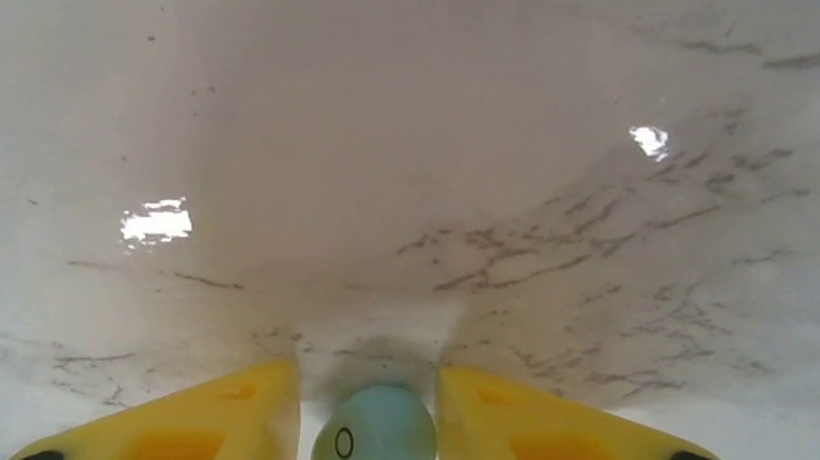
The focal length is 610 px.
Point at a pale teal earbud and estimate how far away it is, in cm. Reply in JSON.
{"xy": [372, 450], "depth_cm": 8.5}
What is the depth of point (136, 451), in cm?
6.8
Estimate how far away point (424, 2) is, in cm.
6.5
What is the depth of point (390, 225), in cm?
7.8
